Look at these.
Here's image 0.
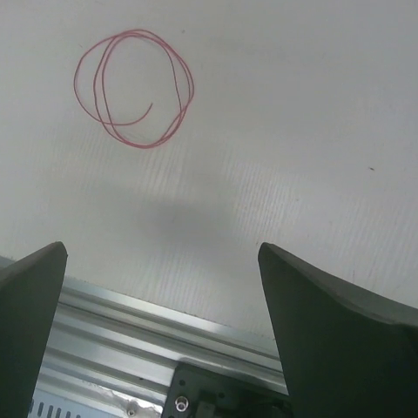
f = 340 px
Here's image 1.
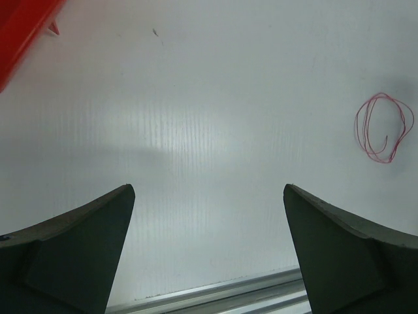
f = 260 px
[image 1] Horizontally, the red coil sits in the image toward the right.
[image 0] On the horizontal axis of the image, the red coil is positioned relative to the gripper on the left.
